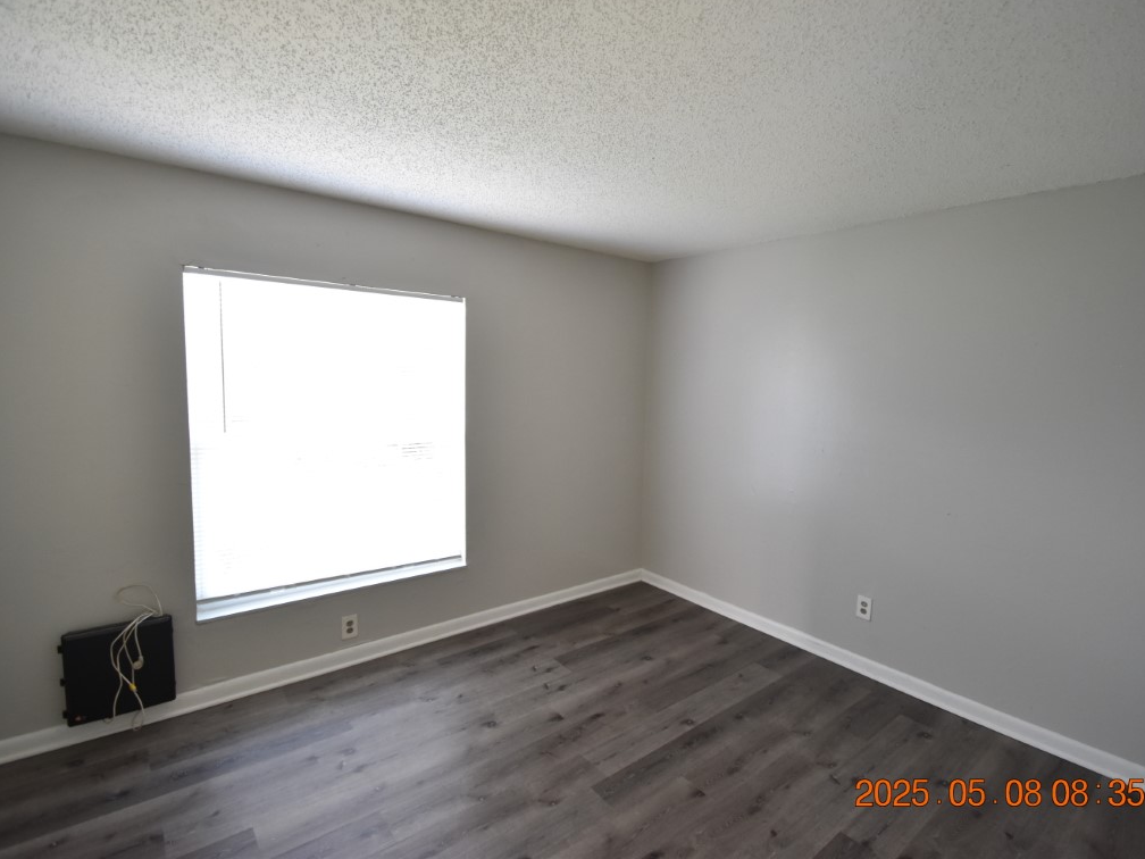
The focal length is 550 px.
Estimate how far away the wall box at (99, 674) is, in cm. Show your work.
Opposite edges: (59, 681), (174, 660)
Physical size ≈ 48.6 cm
Size in pixels = √((174 − 59)² + (681 − 660)²) = 117 px
Depth = focal length × physical size / size in pixels = 550 × 48.6 / 117 = 228.5 cm
